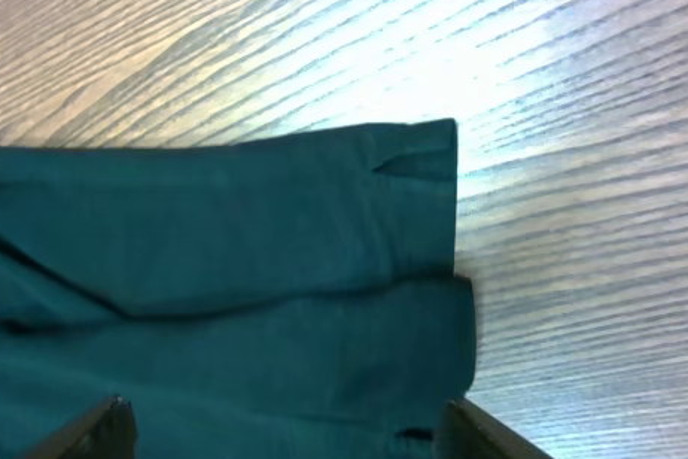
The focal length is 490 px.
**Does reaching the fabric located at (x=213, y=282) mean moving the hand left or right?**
left

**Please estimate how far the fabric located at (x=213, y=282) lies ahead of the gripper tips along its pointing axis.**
about 18.8 cm

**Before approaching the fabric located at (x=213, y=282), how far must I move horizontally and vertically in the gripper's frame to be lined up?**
left: 4.4 cm; down: 7.3 cm

